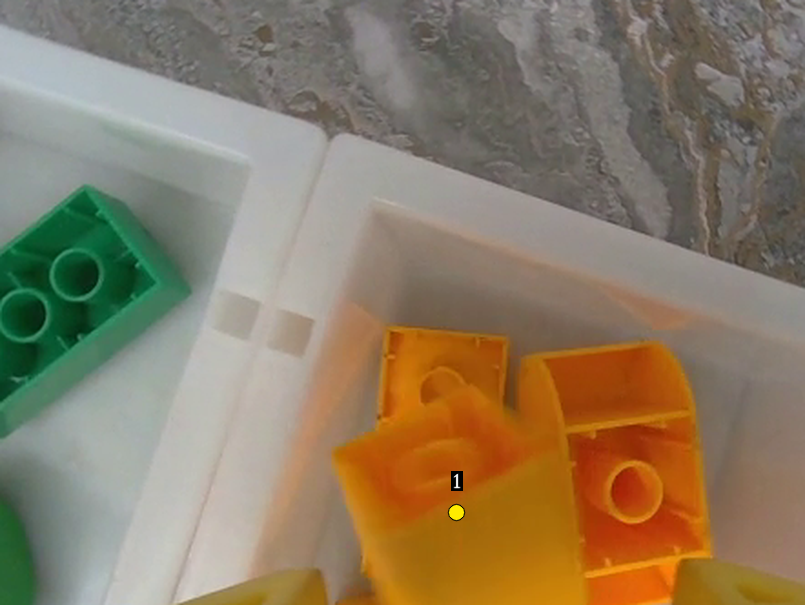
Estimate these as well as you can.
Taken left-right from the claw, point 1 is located 0.007 m left.
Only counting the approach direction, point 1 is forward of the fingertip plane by 0.028 m.
